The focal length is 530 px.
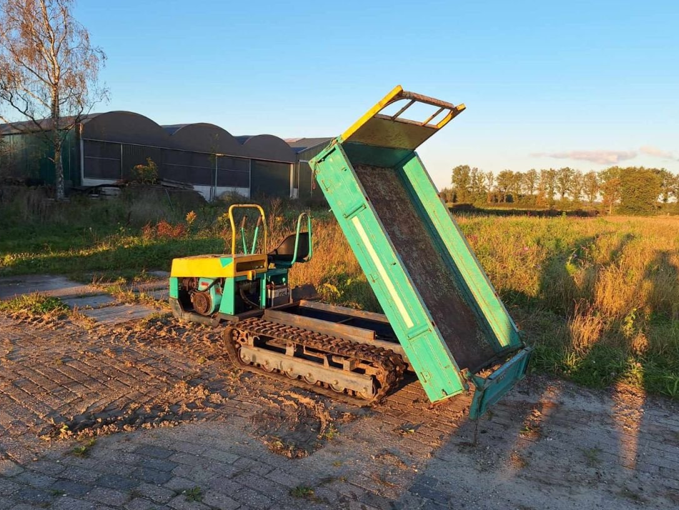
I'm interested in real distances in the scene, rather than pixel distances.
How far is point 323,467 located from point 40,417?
242cm

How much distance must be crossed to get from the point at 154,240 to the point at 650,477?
13.1 meters

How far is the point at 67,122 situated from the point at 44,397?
2139 cm

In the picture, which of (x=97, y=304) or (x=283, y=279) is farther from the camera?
(x=97, y=304)

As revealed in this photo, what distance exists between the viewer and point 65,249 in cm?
1306

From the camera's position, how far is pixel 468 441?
13.7ft

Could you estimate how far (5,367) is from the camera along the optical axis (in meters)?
5.38

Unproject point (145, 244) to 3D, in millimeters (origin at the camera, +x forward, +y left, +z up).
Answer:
(13755, 5086, 284)

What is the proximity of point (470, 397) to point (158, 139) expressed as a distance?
26.5m

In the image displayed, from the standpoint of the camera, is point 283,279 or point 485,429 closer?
point 485,429

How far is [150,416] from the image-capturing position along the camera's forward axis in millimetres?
4377

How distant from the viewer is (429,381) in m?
4.06

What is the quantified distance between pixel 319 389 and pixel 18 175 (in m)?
26.7

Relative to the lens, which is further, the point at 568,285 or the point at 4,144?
the point at 4,144

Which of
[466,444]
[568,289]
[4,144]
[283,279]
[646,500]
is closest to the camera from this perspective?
[646,500]

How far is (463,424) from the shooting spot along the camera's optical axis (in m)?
4.51

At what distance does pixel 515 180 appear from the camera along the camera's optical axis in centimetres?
6745

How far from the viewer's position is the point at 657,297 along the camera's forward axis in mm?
8078

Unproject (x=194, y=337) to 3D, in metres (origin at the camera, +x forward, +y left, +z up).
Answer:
(6.75, 1.87, -1.07)

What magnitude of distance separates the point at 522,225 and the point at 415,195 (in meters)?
15.2

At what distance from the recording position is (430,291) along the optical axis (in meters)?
4.89

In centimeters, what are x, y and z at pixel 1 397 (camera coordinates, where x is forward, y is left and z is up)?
(462, 302, -127)

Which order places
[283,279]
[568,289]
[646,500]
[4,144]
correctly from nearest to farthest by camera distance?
[646,500], [283,279], [568,289], [4,144]
